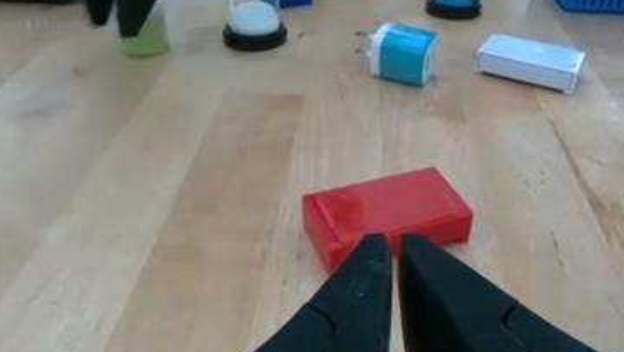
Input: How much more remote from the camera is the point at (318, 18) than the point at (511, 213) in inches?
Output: 7.6
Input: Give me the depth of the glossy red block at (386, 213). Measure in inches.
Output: 8.7
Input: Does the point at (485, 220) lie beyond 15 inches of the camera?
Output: No
